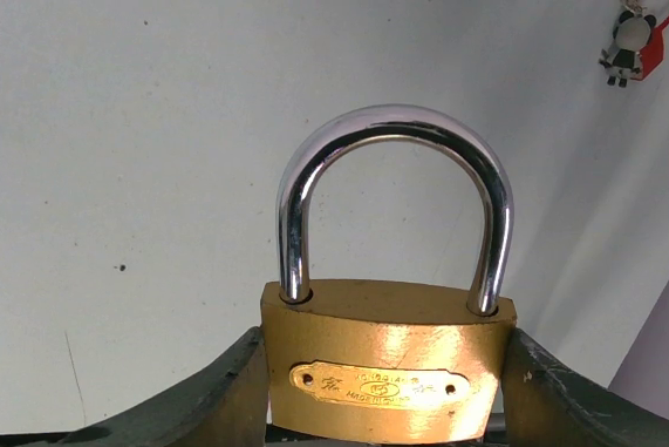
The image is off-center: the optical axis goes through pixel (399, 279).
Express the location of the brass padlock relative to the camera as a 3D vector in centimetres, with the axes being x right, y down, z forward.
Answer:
(-0.3, 1.8, 13.1)
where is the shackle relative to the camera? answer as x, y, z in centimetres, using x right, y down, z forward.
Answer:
(-0.4, -3.3, 10.6)
